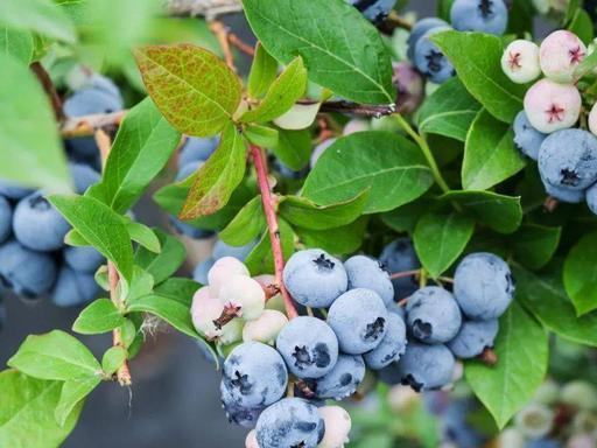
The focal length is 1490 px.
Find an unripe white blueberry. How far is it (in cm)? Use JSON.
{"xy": [552, 105], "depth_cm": 35.3}
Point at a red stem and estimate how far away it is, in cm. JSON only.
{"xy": [272, 226], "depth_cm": 34.6}
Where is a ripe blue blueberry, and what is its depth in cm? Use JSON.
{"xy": [571, 159], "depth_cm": 35.3}
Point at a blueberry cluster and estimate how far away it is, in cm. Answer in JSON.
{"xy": [561, 117], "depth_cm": 35.4}
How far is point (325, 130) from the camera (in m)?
0.407
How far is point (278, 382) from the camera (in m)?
0.323
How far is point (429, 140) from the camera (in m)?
0.393
